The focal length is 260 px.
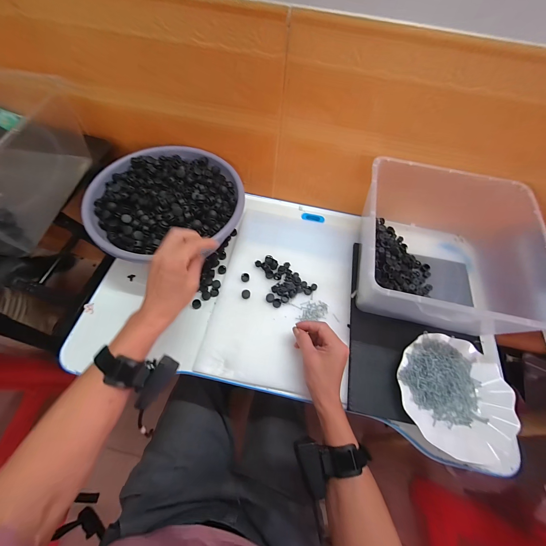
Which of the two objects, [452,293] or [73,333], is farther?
[452,293]

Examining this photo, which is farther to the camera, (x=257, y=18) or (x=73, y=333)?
(x=73, y=333)

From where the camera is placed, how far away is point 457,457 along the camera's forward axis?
37.3 centimetres

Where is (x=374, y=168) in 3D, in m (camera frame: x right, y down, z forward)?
(0.196, -0.203, 0.497)

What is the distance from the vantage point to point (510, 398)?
425mm

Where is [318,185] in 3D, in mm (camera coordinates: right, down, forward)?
(108, -206, 605)

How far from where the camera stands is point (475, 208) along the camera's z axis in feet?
1.851

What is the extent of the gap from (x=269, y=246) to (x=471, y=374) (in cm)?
45.8

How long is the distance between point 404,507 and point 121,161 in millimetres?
1395

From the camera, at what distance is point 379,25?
0.351m

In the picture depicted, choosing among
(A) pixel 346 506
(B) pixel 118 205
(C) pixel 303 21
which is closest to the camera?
(A) pixel 346 506

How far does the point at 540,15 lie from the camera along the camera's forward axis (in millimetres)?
811

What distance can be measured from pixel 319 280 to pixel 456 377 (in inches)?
11.47

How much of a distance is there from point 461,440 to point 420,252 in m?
0.356

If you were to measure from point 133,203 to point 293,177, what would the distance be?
344 millimetres

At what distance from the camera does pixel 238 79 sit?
461 mm

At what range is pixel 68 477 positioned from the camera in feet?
0.932

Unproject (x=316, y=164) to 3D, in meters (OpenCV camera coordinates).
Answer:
(0.097, -0.240, 0.568)

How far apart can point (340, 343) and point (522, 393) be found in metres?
1.385

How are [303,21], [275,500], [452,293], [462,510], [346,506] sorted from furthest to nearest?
[462,510], [452,293], [275,500], [303,21], [346,506]

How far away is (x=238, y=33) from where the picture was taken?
38.9cm

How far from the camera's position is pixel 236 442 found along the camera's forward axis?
0.546m

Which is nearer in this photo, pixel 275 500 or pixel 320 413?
pixel 320 413
